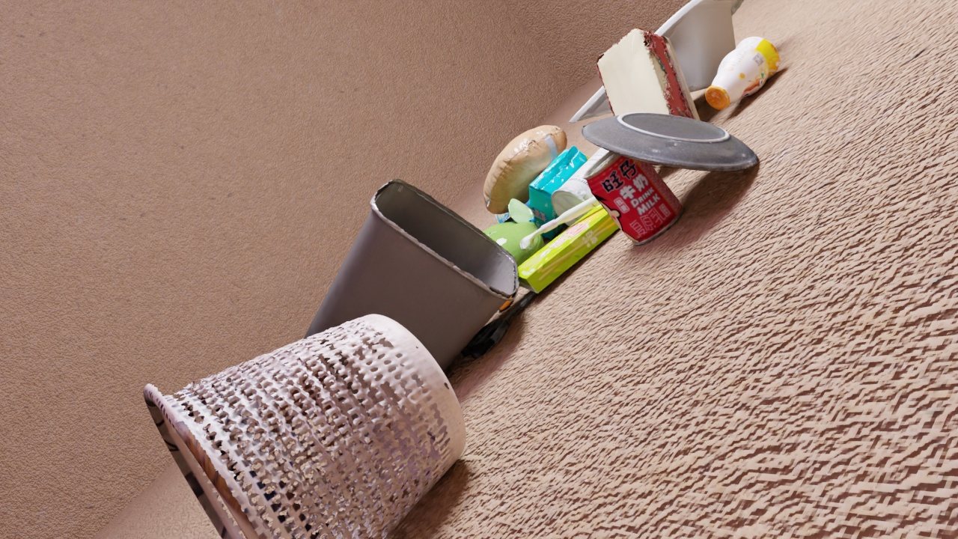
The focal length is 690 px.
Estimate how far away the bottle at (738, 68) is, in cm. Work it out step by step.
Edges: (771, 43), (709, 105)
Actual size across the view ~ 11.6 cm
Apparent size = sqrt((771 - 709)**2 + (105 - 43)**2) = 88 px
Depth = focal length * actual size / apparent size = 690 * 11.6 / 88 = 91.0 cm
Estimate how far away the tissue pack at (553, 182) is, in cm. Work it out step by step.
Edges: (577, 149), (543, 237)
Actual size across the view ~ 14.3 cm
Apparent size = sqrt((577 - 543)**2 + (237 - 149)**2) = 94 px
Depth = focal length * actual size / apparent size = 690 * 14.3 / 94 = 105.0 cm
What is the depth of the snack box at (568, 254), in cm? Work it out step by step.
Edges: (520, 286), (609, 215)
Actual size across the view ~ 14.3 cm
Apparent size = sqrt((609 - 520)**2 + (286 - 215)**2) = 114 px
Depth = focal length * actual size / apparent size = 690 * 14.3 / 114 = 86.6 cm
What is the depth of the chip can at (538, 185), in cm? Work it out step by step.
Edges: (498, 222), (577, 147)
Actual size across the view ~ 19.3 cm
Apparent size = sqrt((577 - 498)**2 + (222 - 147)**2) = 109 px
Depth = focal length * actual size / apparent size = 690 * 19.3 / 109 = 122.2 cm
